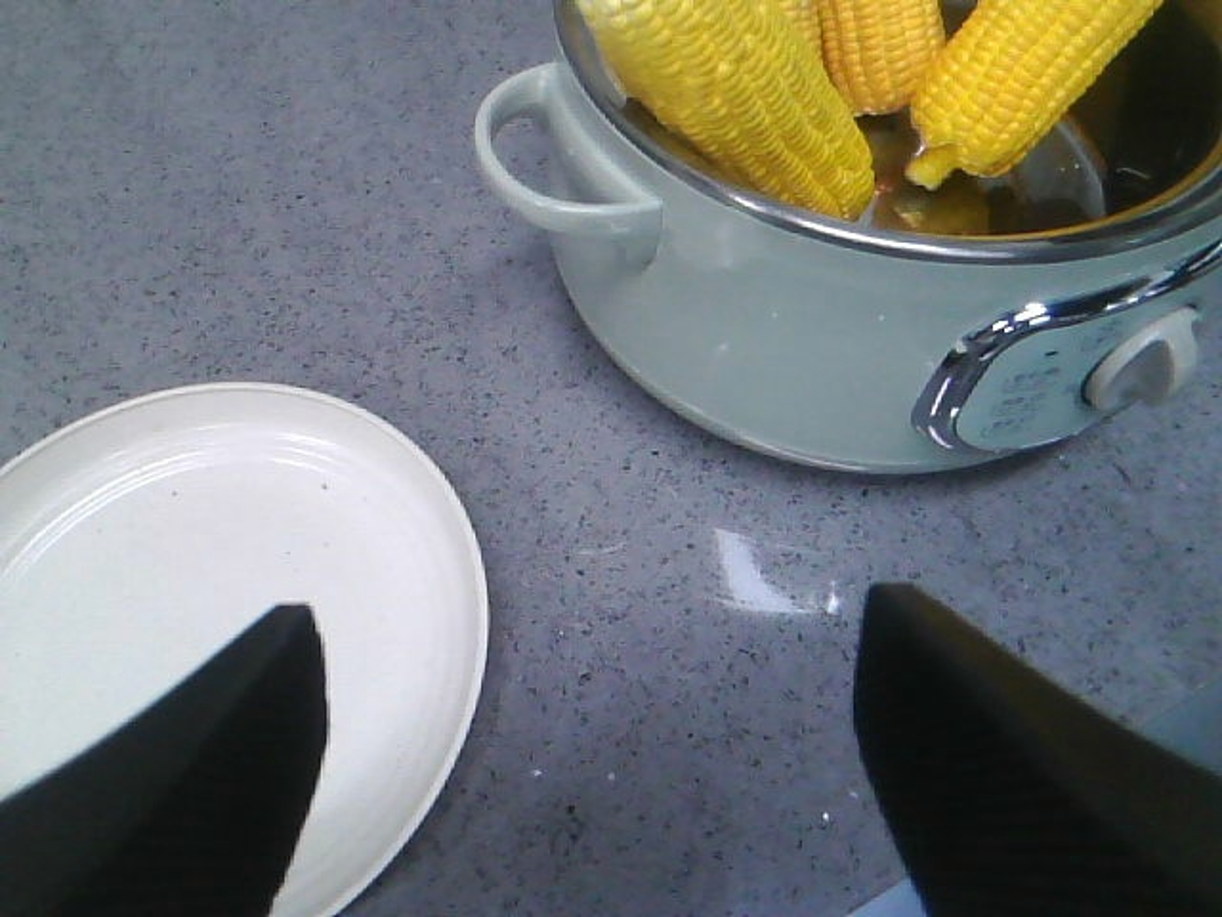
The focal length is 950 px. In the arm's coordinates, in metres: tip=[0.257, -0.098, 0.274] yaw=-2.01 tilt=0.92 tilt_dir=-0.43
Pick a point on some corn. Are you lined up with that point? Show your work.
Corn: pixel (728, 75)
Where the gripper would land if lowered straight down: (580, 854)
Error right in the image ≈ 0.037 m
Error up in the image ≈ 0.175 m
Image right, in the arm's axes = (cos(yaw), sin(yaw)) = (cos(-2.01), sin(-2.01)) = (-0.425, -0.905)
Image up, in the arm's axes = (-sin(yaw), cos(yaw)) = (0.905, -0.425)
Move = error right * image right + error up * image up = 0.037 * (-0.425, -0.905) + 0.175 * (0.905, -0.425) = (0.143, -0.108) m
Target = tip + move = (0.257, -0.098) + (0.143, -0.108) = (0.400, -0.206) m
Length of the move = sqrt(0.143^2 + (-0.108)^2) = 0.179 m
Lined up (within 0.02 m)? 0.179 >= 0.02, so no
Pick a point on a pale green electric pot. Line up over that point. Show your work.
Pale green electric pot: pixel (825, 342)
Where the gripper would land if lowered straight down: (580, 854)
Error right in the image ≈ 0.070 m
Error up in the image ≈ 0.127 m
Image right, in the arm's axes = (cos(yaw), sin(yaw)) = (cos(-2.01), sin(-2.01)) = (-0.425, -0.905)
Image up, in the arm's axes = (-sin(yaw), cos(yaw)) = (0.905, -0.425)
Move = error right * image right + error up * image up = 0.070 * (-0.425, -0.905) + 0.127 * (0.905, -0.425) = (0.085, -0.117) m
Target = tip + move = (0.257, -0.098) + (0.085, -0.117) = (0.342, -0.215) m
Length of the move = sqrt(0.085^2 + (-0.117)^2) = 0.145 m
Lined up before moving (within 0.02 m)? 0.145 >= 0.02, so no
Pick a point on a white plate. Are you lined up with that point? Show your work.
White plate: pixel (184, 511)
Where the gripper would land if lowered straight down: (580, 854)
Error right in the image ≈ -0.143 m
Error up in the image ≈ 0.111 m
Image right, in the arm's axes = (cos(yaw), sin(yaw)) = (cos(-2.01), sin(-2.01)) = (-0.425, -0.905)
Image up, in the arm's axes = (-sin(yaw), cos(yaw)) = (0.905, -0.425)
Move = error right * image right + error up * image up = -0.143 * (-0.425, -0.905) + 0.111 * (0.905, -0.425) = (0.161, 0.082) m
Target = tip + move = (0.257, -0.098) + (0.161, 0.082) = (0.418, -0.016) m
Length of the move = sqrt(0.161^2 + 0.082^2) = 0.181 m
Lined up (within 0.02 m)? 0.181 >= 0.02, so no
